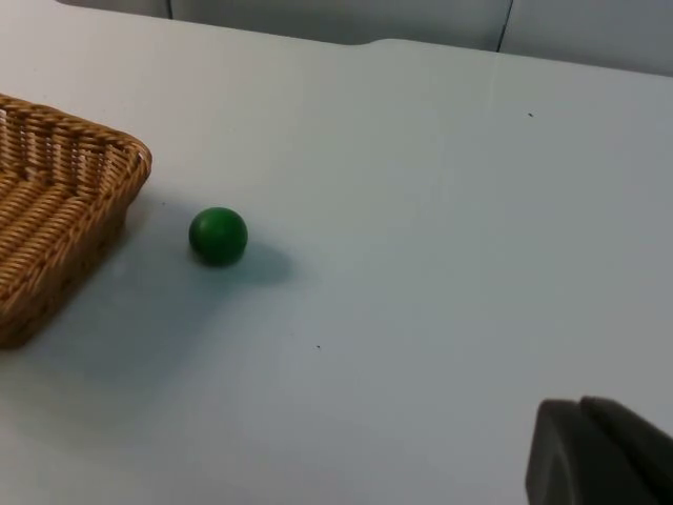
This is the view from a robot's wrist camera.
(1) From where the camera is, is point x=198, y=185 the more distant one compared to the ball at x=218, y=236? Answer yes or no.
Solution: Yes
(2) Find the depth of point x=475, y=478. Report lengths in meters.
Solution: 0.404 meters
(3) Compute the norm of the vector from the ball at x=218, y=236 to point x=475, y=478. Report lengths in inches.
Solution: 9.7 inches
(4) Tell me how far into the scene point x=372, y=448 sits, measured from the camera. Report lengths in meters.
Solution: 0.412 meters
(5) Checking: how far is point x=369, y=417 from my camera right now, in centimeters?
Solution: 42.6 centimeters
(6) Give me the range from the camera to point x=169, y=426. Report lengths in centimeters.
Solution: 41.2 centimeters
